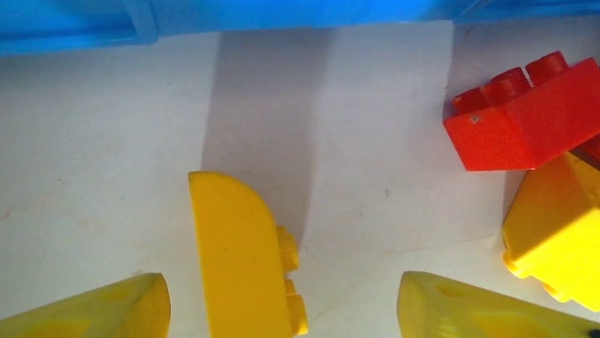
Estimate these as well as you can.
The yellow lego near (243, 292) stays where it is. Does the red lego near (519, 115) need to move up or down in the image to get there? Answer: Down
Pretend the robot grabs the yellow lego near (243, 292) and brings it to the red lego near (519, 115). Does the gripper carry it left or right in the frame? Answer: Right
